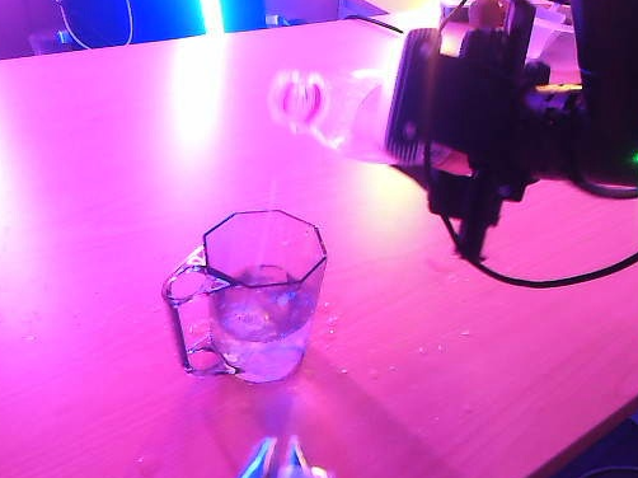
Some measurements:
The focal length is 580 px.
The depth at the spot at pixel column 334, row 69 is 896 mm.
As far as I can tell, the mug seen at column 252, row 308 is 365 mm from the camera.
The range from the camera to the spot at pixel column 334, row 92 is 353 mm.
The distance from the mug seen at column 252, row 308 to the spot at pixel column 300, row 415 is 89 mm.
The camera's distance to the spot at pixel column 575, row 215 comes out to 622 mm.
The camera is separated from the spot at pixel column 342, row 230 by 568 mm.
